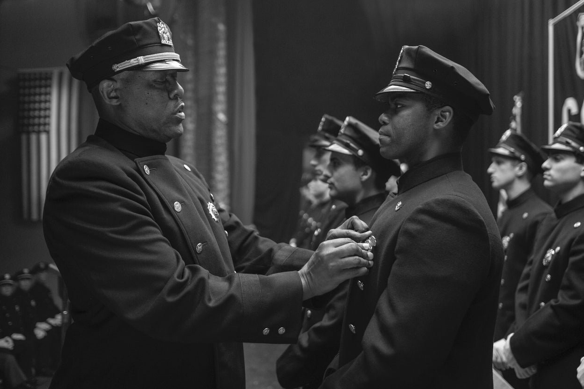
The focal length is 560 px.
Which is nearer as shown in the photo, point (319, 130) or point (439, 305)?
point (439, 305)

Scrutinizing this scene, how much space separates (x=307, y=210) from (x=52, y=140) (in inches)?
152

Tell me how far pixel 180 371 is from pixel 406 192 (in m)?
0.89

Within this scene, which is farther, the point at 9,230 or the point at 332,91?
the point at 332,91

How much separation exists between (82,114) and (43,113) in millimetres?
295

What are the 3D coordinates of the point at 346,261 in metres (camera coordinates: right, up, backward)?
(0.16, -0.19, -1.61)

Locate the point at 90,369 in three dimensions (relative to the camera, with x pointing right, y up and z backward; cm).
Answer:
(-59, -52, -166)

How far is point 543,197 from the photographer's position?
4786 millimetres

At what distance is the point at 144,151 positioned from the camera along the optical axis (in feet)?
6.06

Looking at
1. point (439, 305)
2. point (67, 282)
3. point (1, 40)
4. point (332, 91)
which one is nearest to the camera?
point (439, 305)

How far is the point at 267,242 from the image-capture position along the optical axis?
225 centimetres

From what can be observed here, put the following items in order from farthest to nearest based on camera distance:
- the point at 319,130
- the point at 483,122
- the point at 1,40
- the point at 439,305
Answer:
the point at 483,122 → the point at 319,130 → the point at 1,40 → the point at 439,305

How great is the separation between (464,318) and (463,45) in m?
5.50

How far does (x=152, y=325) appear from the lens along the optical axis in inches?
59.9

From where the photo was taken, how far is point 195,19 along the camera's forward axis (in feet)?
26.6

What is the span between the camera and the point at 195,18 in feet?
26.5

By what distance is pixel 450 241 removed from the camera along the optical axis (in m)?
1.45

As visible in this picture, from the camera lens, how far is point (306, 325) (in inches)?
122

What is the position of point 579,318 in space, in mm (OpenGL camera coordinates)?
(1299, -563, -2545)

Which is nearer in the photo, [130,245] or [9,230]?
[130,245]

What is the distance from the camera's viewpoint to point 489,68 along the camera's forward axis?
237 inches

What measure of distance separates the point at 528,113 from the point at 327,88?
3.45 m

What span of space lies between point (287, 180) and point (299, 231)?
87.6 inches
